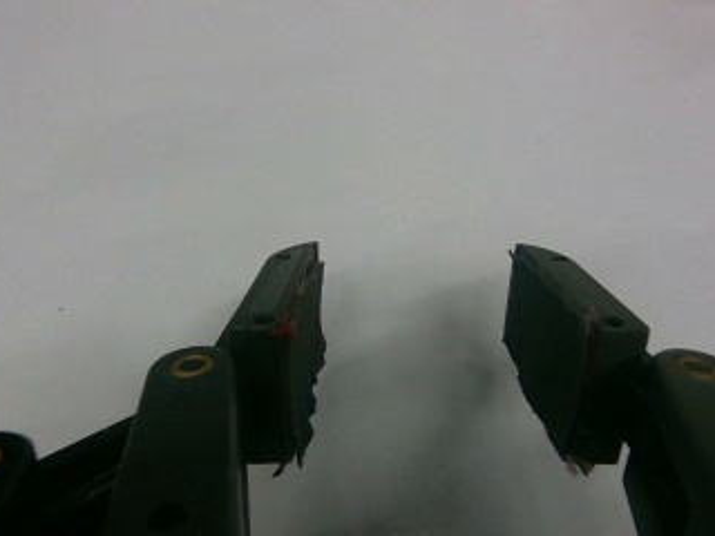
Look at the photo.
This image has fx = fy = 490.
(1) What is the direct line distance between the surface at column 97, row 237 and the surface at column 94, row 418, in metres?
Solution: Approx. 0.055 metres
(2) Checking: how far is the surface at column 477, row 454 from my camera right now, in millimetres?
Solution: Approx. 109 millimetres
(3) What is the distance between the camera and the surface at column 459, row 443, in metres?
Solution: Approx. 0.111 metres
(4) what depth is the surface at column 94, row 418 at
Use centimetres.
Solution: Approx. 11.6 centimetres
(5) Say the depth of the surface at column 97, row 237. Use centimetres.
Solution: Approx. 14.5 centimetres
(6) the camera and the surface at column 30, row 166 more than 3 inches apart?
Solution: Yes
